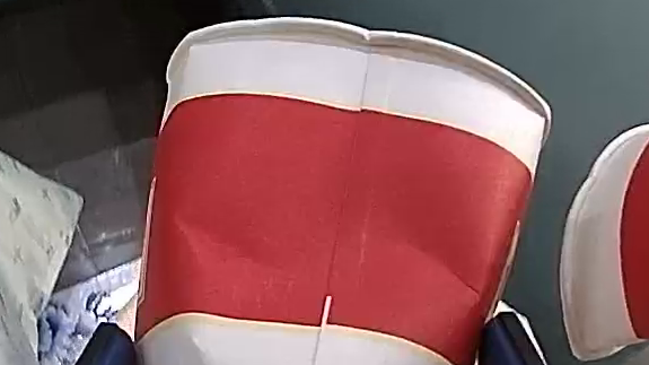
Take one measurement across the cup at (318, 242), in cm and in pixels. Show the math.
Real size ≈ 6.4 cm
Endpoints: (149, 206), (502, 282)
Size in pixels = √((502 − 149)² + (282 − 206)²) = 361 px
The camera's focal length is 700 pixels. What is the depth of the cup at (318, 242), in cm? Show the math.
Distance from the camera = focal length × real size ÷ size in pixels = 700 × 6.4 ÷ 361 = 12.4 cm
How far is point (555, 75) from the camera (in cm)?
62.7
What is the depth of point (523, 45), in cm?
64.4
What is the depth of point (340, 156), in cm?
12.5
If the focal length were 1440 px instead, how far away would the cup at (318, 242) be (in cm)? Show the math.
Distance from the camera = focal length × real size ÷ size in pixels = 1440 × 6.4 ÷ 361 = 25.5 cm
